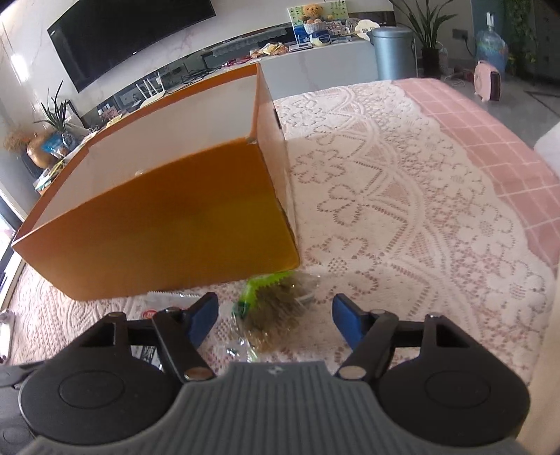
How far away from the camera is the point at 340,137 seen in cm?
31.1

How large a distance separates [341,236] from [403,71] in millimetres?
1450

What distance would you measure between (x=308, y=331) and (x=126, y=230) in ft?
0.468

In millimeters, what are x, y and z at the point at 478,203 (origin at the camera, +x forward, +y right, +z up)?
(189, 187, 31)

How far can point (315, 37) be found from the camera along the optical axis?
119.9 cm

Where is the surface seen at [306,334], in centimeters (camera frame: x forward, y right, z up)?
(16.8, 1.9, -6.6)

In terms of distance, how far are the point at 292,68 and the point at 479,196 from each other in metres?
1.478

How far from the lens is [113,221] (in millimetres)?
153

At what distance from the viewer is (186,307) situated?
0.207 metres

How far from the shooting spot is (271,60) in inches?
50.44

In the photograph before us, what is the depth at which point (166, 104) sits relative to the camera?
0.285m

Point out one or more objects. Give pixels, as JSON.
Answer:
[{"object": "green raisin bag", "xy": [276, 315]}]

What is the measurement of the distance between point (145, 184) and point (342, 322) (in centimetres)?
12.7

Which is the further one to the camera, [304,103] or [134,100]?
[134,100]

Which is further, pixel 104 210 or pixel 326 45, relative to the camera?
pixel 326 45

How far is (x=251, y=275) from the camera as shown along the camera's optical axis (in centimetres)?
20.5

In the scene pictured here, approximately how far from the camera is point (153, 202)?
0.144m

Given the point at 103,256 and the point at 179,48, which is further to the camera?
the point at 179,48
